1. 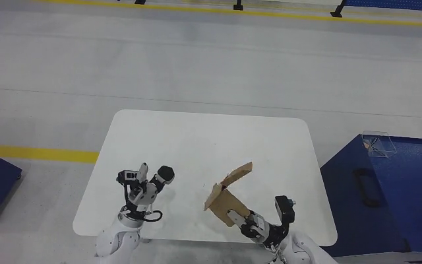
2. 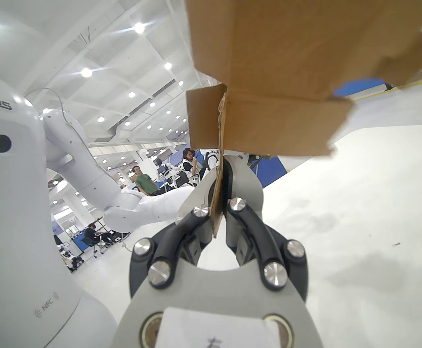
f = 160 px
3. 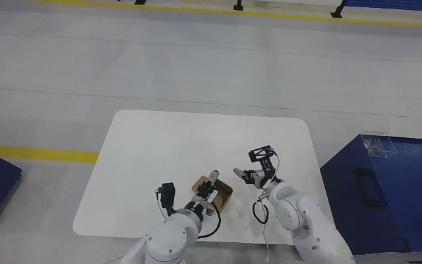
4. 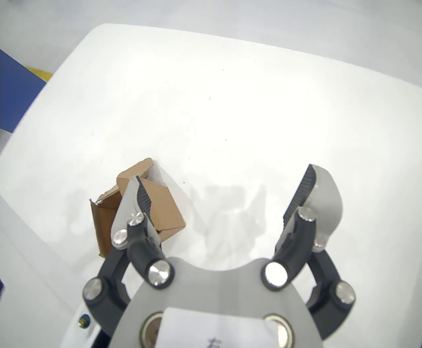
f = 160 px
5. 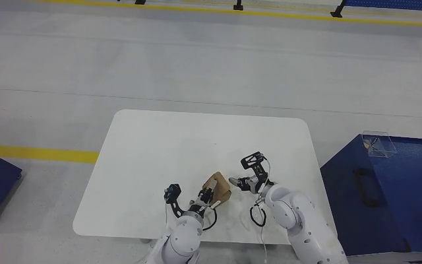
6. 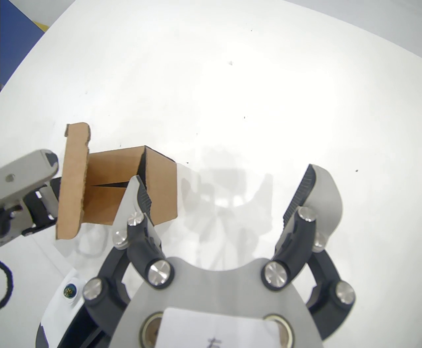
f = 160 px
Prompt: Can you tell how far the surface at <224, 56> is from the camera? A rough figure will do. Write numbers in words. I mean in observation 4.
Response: thirty-six centimetres

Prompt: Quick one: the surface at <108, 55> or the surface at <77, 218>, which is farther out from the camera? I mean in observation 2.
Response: the surface at <77, 218>

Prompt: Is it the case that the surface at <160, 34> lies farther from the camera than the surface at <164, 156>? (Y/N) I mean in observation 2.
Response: N

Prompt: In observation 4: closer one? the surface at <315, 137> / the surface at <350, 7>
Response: the surface at <315, 137>

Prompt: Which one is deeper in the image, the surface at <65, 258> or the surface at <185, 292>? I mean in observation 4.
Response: the surface at <65, 258>

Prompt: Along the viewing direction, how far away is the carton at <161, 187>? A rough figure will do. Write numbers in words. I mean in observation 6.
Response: eighteen centimetres

